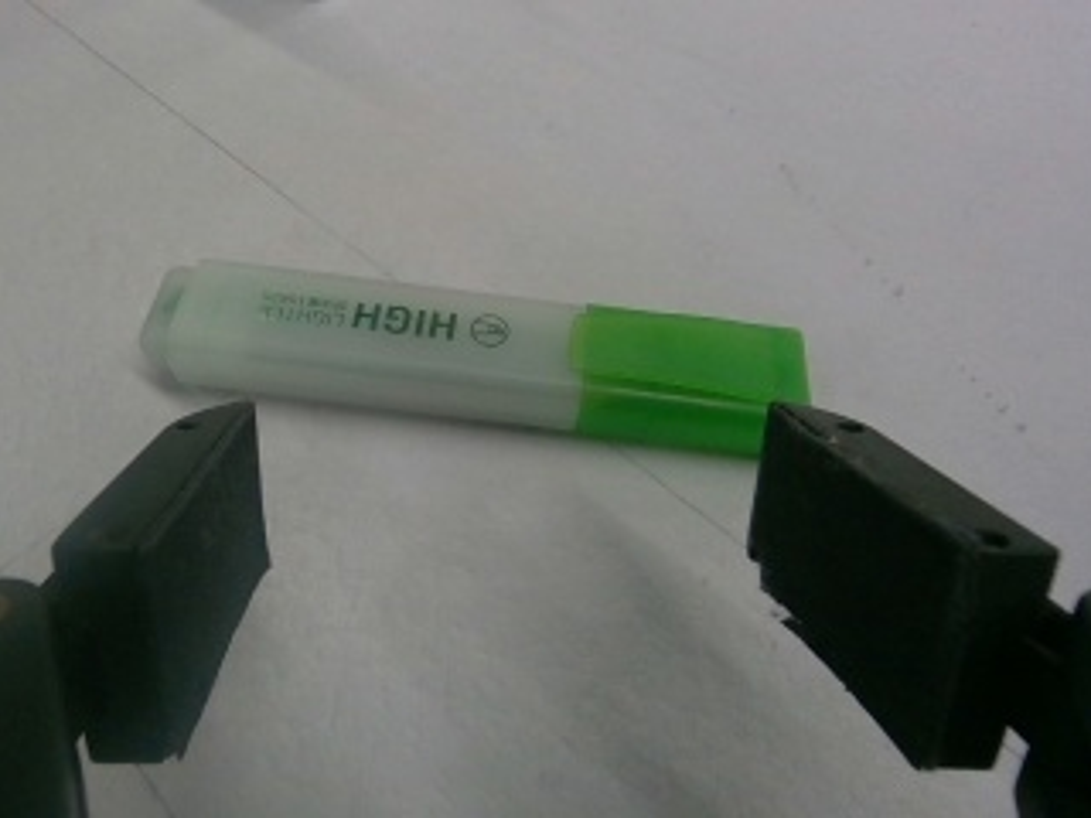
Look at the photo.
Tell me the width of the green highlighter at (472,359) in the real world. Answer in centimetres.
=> 2.4 cm
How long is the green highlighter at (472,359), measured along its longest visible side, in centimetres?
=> 12.1 cm
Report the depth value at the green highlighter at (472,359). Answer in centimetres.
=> 13.2 cm
